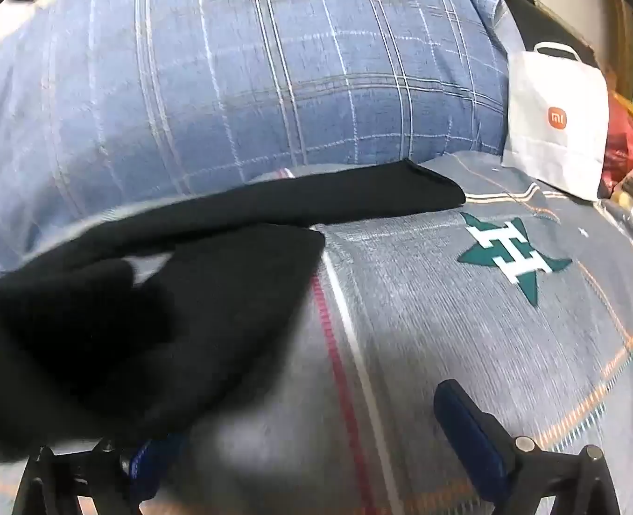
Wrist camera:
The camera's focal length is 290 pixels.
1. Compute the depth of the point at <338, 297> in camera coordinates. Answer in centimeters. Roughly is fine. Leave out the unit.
16
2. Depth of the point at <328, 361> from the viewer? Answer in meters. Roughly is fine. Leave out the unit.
0.13
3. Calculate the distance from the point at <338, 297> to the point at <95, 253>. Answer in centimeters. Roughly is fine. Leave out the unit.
20
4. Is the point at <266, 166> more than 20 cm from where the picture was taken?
Yes.
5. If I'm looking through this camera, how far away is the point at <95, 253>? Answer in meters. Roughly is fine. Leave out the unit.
0.19
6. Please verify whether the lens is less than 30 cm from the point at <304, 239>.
Yes.
